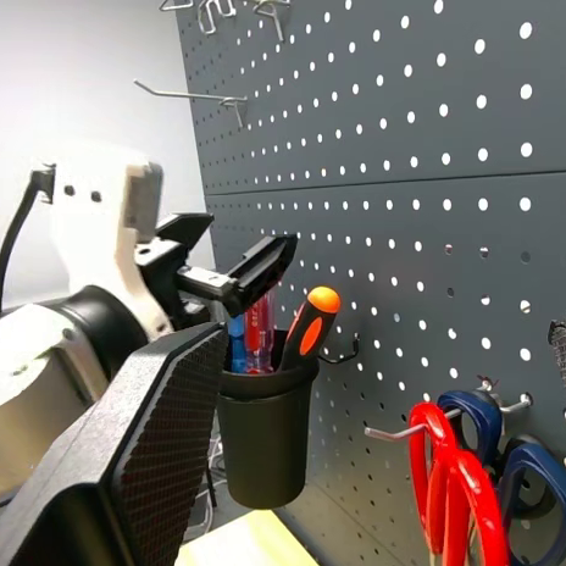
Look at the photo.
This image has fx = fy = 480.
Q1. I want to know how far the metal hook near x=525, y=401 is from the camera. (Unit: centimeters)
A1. ~22.8 cm

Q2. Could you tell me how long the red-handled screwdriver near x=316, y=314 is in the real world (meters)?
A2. ~0.062 m

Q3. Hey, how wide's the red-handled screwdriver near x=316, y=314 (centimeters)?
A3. ~2.4 cm

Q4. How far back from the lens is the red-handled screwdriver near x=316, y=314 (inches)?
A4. ~12.6 in

